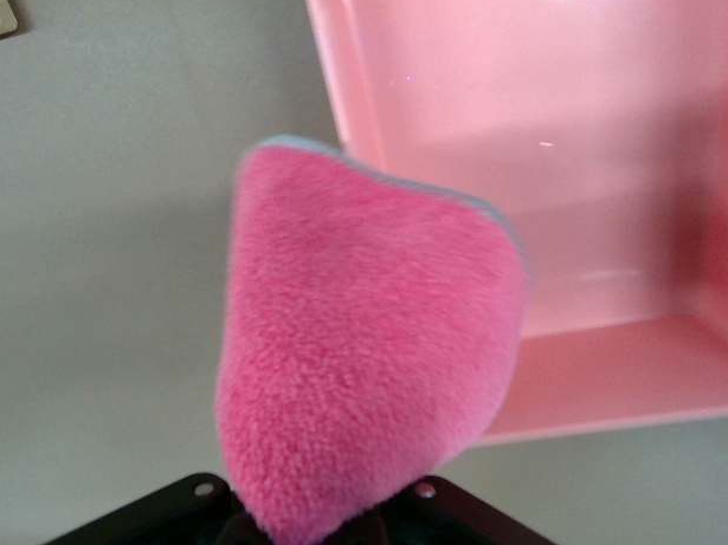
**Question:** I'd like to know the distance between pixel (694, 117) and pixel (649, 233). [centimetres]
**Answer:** 8.2 cm

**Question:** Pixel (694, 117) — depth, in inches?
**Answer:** 12.0 in

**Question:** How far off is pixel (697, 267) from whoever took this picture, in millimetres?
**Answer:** 341 mm

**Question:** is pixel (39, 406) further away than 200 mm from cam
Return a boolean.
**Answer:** true

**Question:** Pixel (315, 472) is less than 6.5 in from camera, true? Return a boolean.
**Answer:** true

